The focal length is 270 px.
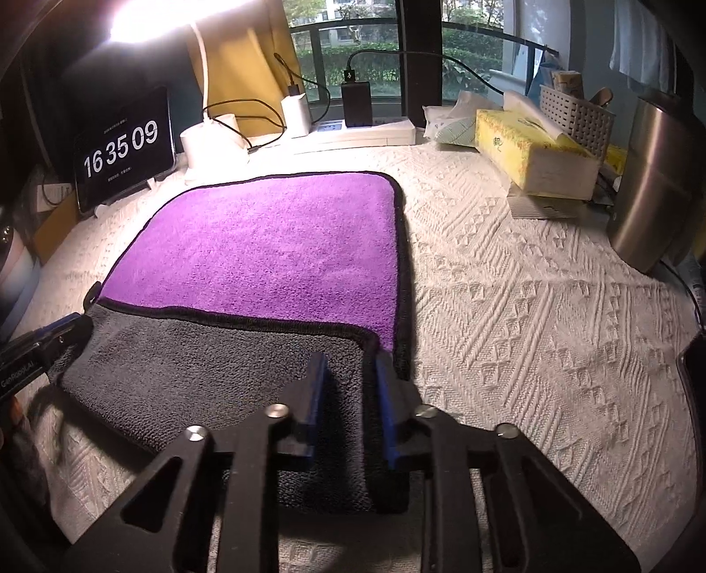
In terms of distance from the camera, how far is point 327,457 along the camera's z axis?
97 mm

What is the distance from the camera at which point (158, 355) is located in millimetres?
139

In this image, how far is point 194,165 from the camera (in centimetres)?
33.9

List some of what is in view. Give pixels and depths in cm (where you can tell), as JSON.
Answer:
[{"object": "power strip", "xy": [362, 132], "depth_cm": 32.4}, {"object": "steel flask", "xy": [653, 185]}, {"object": "yellow tissue box", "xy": [530, 154], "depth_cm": 16.4}, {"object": "white basket", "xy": [574, 115]}]

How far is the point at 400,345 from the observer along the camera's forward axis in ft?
0.454

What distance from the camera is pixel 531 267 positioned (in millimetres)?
168

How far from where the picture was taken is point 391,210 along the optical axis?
219mm

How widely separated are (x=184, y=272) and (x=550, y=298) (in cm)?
27.7

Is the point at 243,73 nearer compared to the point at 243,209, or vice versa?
the point at 243,209

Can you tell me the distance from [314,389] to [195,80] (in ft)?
1.689

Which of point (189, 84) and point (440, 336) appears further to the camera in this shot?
point (189, 84)

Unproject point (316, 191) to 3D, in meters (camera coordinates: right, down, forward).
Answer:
(-0.033, -0.094, 0.253)

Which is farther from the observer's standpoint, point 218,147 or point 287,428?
point 218,147

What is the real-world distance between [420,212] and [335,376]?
0.160m

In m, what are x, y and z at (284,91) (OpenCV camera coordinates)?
(-0.100, -0.302, 0.328)

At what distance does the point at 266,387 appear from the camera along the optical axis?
0.123 metres

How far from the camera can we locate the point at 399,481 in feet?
0.286
